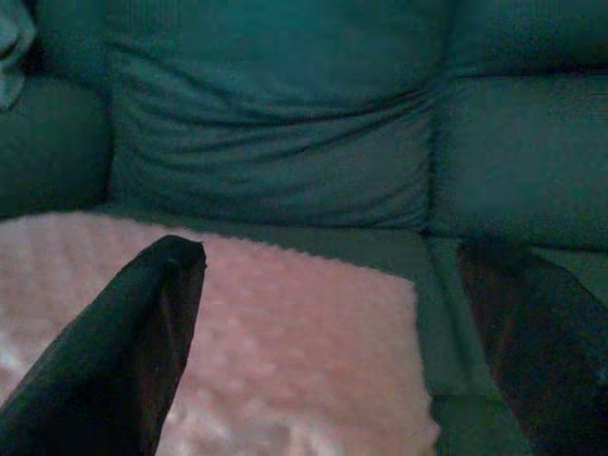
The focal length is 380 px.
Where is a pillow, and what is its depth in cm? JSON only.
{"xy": [269, 111], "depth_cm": 49.7}
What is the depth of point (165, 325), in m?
0.073
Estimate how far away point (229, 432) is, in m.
0.191
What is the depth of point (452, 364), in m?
0.326
